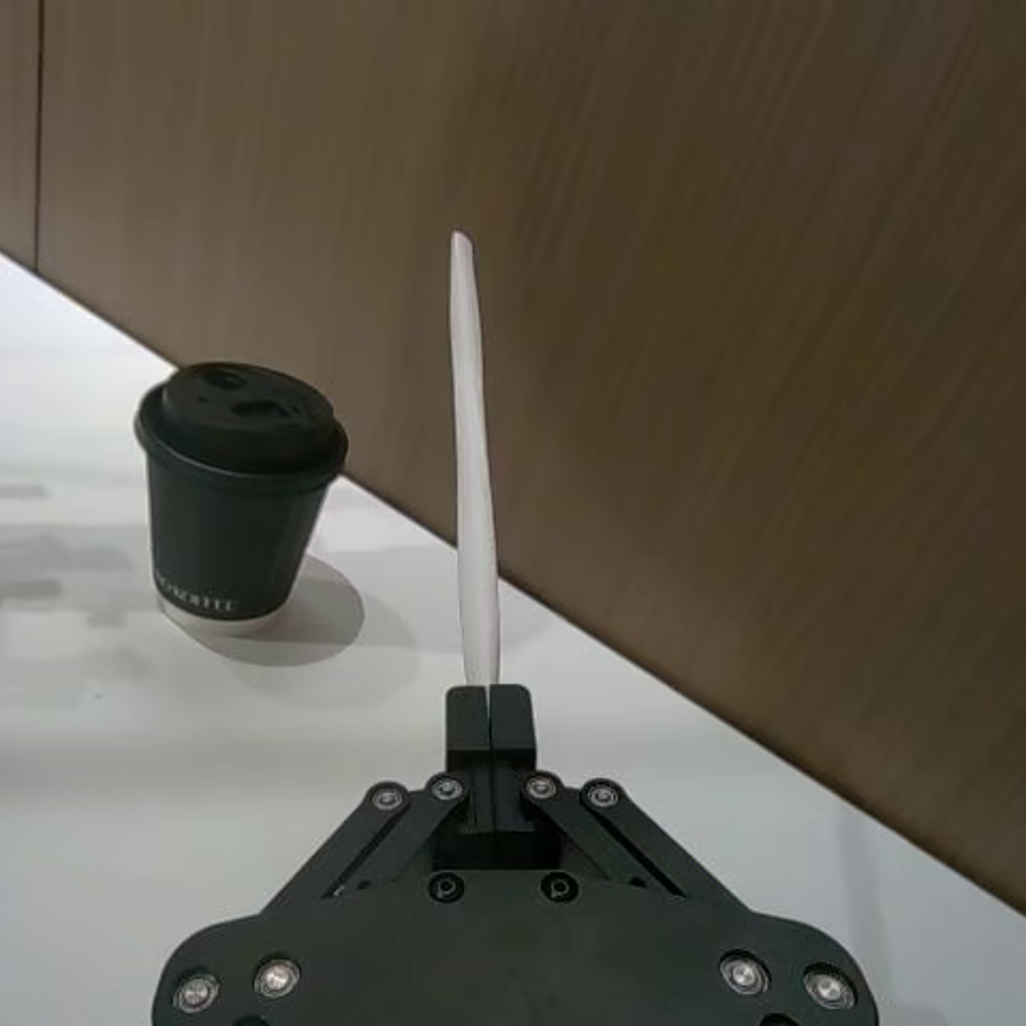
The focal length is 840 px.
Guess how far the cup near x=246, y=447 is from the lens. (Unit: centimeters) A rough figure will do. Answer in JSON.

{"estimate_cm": 33}

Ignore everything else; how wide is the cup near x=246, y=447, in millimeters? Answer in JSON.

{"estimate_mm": 78}

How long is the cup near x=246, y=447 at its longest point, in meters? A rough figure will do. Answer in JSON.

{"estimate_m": 0.12}

